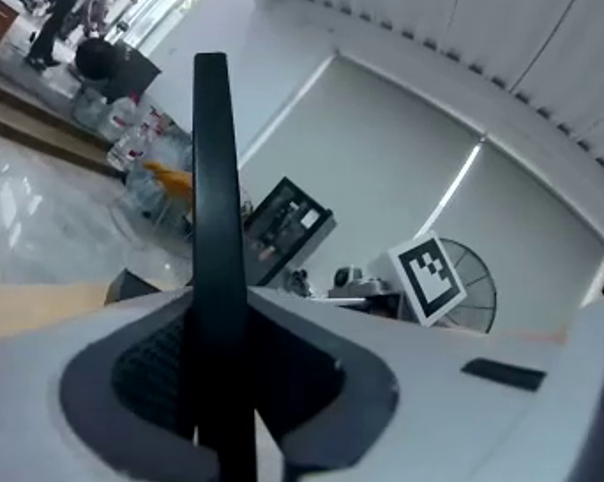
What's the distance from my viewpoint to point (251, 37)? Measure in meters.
2.585

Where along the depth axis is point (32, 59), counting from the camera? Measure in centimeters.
129.7

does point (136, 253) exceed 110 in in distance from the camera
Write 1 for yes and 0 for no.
0

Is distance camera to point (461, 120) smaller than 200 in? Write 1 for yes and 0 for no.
1

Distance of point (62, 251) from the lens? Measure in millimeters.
1049

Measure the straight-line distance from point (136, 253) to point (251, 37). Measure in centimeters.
280.9

